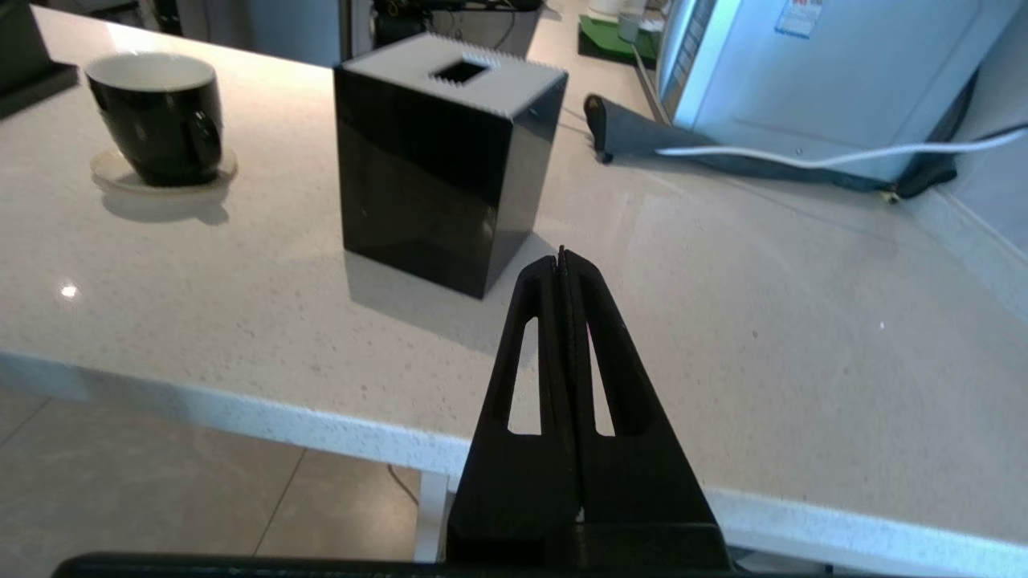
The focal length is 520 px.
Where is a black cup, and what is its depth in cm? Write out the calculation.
Pixel: (157, 113)
Opposite edges: (149, 52), (161, 186)
Size in the image = √((161 - 149)² + (186 - 52)²) = 135 px
Real size ≈ 11.6 cm
Depth = focal length · real size / size in the image = 520 · 11.6 / 135 = 44.7 cm
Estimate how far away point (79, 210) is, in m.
0.41
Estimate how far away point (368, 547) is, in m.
1.12
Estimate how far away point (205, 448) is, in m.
1.23
